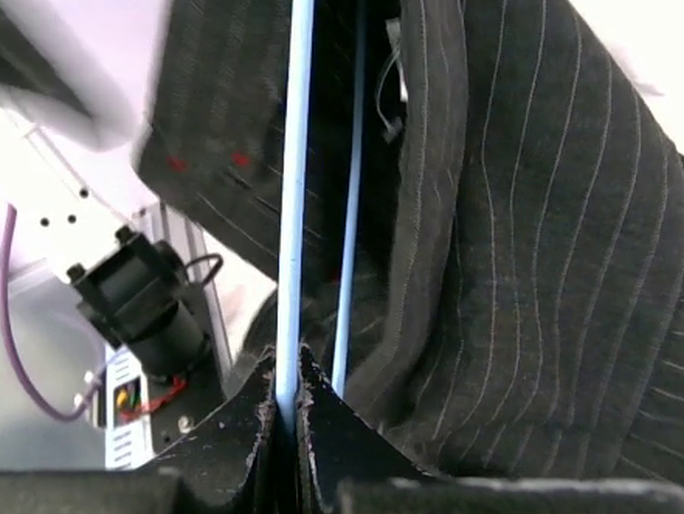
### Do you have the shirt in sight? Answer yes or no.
yes

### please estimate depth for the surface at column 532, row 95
It's about 6.9in away.

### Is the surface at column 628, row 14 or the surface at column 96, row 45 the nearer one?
Should be the surface at column 628, row 14.

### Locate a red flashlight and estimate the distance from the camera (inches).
There isn't a red flashlight in this view.

